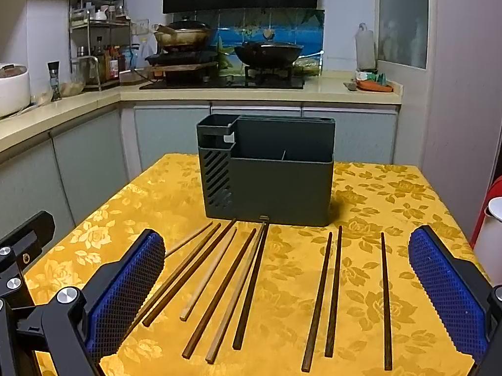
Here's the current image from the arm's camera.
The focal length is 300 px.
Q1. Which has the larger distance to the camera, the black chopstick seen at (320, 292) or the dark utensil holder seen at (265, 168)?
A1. The dark utensil holder

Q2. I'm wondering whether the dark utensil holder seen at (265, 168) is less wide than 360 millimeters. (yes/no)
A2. Yes

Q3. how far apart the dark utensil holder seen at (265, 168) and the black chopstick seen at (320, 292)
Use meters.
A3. 0.198 meters

